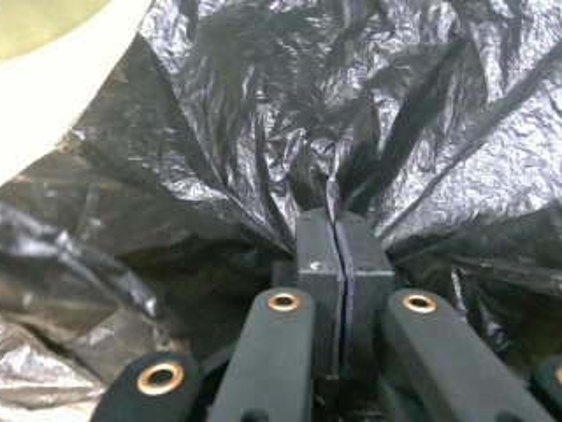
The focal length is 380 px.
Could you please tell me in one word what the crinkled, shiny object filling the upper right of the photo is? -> Bag
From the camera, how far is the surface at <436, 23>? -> 0.157 m
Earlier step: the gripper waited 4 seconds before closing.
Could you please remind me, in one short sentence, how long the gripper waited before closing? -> The gripper waited 4 seconds before closing.
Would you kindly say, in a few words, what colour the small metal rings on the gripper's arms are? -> Gold or brass
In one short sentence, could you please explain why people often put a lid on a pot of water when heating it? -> A lid keeps the heat in so the water boils sooner.
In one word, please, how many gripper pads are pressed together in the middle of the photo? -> Two
